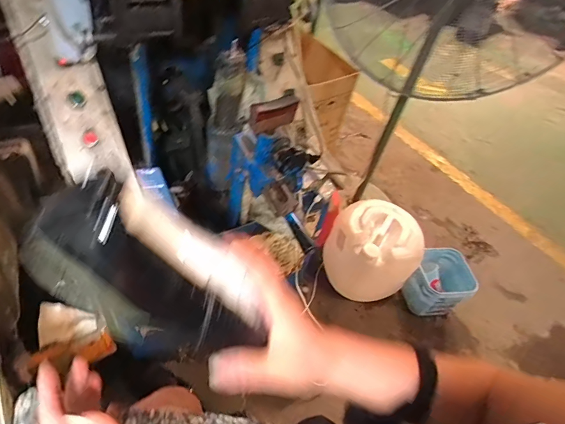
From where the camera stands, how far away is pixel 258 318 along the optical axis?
342 millimetres

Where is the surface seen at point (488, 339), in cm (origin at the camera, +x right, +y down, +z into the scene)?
(81.7, 51.0, 160.0)

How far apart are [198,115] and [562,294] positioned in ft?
6.07

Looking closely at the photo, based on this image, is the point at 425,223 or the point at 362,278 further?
the point at 425,223

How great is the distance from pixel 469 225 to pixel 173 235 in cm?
205.6

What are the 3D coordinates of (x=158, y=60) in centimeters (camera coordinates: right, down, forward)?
(-35.7, -43.4, 107.7)

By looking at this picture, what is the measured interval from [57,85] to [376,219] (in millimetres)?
1145

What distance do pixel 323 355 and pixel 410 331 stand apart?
1.34 m

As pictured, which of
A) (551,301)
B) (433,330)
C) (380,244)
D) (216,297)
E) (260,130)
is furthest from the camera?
(551,301)

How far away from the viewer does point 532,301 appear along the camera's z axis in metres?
1.79

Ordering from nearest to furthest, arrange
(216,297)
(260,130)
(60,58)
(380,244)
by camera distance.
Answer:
1. (216,297)
2. (260,130)
3. (60,58)
4. (380,244)

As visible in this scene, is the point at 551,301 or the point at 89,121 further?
the point at 551,301

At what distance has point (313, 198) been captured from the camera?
106.4 cm

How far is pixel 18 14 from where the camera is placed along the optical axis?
76.8 cm

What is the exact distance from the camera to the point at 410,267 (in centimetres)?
148.0

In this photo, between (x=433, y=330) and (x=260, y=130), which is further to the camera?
(x=433, y=330)

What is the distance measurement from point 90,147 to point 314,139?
0.54 metres

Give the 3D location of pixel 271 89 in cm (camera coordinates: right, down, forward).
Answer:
(-3.4, -34.2, 107.3)

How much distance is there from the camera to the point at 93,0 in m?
0.74

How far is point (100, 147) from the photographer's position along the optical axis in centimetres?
81.1

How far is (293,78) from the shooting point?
39.11 inches

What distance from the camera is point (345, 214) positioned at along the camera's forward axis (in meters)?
1.53

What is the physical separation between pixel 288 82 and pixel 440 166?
1.72 metres
